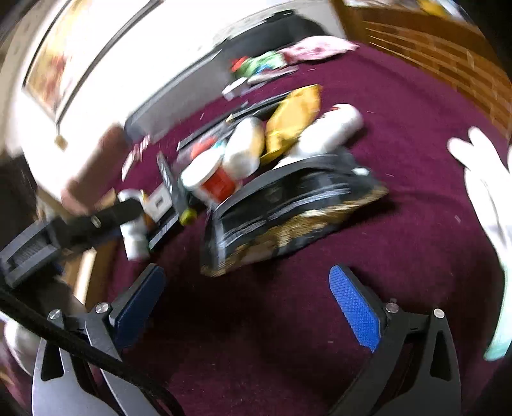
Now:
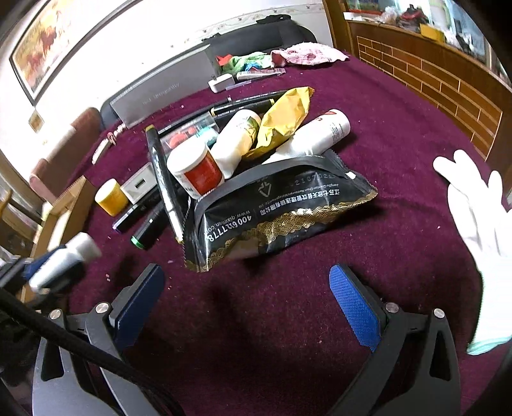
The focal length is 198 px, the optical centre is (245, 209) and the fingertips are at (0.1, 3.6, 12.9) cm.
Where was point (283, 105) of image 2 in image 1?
[290, 107]
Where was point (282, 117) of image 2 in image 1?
[291, 119]
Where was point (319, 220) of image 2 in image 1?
[331, 219]
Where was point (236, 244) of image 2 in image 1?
[249, 249]
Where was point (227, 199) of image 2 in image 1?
[238, 207]
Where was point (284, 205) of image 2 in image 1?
[293, 208]
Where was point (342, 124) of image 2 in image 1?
[353, 118]
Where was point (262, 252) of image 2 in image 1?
[275, 255]
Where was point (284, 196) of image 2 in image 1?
[292, 200]
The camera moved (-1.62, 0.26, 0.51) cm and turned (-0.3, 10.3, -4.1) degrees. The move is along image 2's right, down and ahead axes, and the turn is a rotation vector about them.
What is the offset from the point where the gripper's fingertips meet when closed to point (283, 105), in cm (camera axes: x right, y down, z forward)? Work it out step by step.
In image 1: (290, 107)
Lens distortion: large, but it has little effect on this depth
Corrected for the turn = (290, 107) rotated by (0.3, -10.3, 4.1) degrees = (261, 111)
Shift in x = 261 - 283 = -22 px
Pixels from centre = 261 - 245 = 16 px
Depth = (focal length · move right - pixels from centre · move ahead) / shift = (198 · (-1.62) - 16 · 0.51) / (-22) = (-320.76 - 8.16) / (-22) = -328.92 / (-22) = 15.0 cm
Right of the camera ≈ 3.2 cm
Down from the camera ≈ -8.9 cm
From the fingertips = (right, down, depth) - fingertips = (3.2, -8.9, 15.0) - (0.1, 3.6, 12.9) = (3.1, -12.5, 2.1) cm
Would closing now pinch that exact spot? no
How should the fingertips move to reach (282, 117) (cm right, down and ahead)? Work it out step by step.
In image 1: (291, 119)
Lens distortion: small
Corrected for the turn = (291, 119) rotated by (0.3, -10.3, 4.1) degrees = (261, 122)
Shift in x = 261 - 282 = -21 px
Pixels from centre = 261 - 245 = 16 px
Depth = (focal length · move right - pixels from centre · move ahead) / shift = (198 · (-1.62) - 16 · 0.51) / (-21) = (-320.76 - 8.16) / (-21) = -328.92 / (-21) = 15.7 cm
Right of the camera ≈ 3.2 cm
Down from the camera ≈ -8.1 cm
From the fingertips = (right, down, depth) - fingertips = (3.2, -8.1, 15.7) - (0.1, 3.6, 12.9) = (3.1, -11.7, 2.8) cm
Would closing now pinch that exact spot? no
